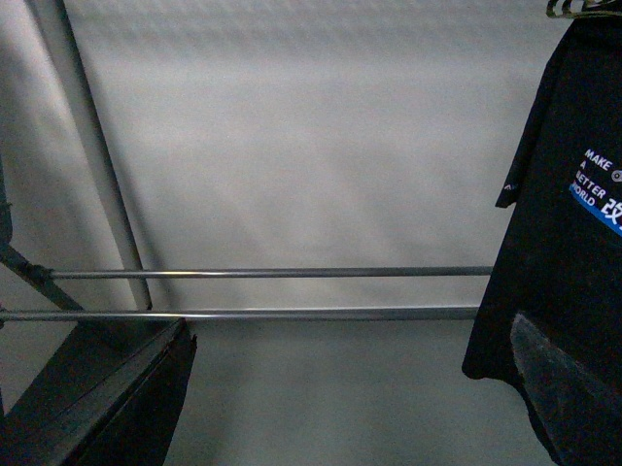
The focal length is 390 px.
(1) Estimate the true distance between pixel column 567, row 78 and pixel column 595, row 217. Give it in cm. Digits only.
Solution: 22.0
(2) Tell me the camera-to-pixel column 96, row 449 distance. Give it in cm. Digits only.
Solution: 6.3
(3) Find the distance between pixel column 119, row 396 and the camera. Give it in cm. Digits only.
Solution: 7.0
